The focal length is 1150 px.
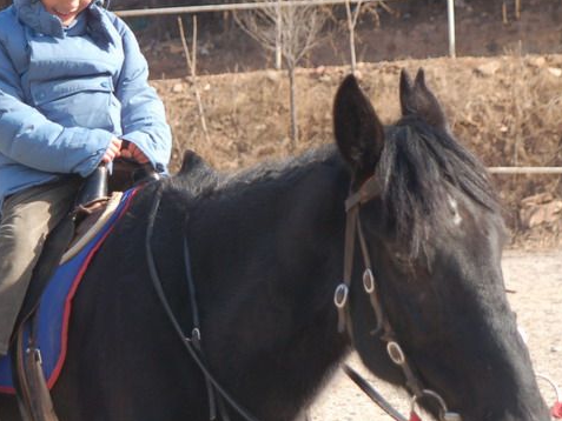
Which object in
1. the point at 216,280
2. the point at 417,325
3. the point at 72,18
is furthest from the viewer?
the point at 72,18

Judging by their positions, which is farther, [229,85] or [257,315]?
[229,85]

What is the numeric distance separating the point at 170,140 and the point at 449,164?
1.58 meters

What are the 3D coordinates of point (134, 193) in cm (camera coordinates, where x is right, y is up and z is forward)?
(-49, 6, 382)

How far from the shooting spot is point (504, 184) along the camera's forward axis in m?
16.0

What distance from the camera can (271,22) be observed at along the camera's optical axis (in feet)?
68.9

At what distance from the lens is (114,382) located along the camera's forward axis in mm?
3386

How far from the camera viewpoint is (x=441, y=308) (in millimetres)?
2763

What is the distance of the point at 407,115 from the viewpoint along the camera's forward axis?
122 inches

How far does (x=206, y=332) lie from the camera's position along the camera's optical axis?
3.34 m

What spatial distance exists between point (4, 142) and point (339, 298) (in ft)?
4.76

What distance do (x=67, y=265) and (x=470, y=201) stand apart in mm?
1460

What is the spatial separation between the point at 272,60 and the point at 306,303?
1740cm

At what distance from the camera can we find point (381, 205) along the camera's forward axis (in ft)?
9.42

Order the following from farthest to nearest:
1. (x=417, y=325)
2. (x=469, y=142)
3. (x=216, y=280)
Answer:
1. (x=469, y=142)
2. (x=216, y=280)
3. (x=417, y=325)

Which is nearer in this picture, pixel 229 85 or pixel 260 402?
pixel 260 402

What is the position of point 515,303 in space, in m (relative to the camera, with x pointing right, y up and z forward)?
(2.27, -0.91, 11.21)

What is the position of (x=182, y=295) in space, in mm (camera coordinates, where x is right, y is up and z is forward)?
(-297, -256, 3443)

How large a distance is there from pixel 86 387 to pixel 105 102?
41.9 inches

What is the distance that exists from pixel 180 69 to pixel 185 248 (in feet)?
65.0

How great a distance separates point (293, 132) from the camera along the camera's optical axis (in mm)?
17616

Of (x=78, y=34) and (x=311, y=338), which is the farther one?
(x=78, y=34)

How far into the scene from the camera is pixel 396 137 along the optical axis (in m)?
2.91
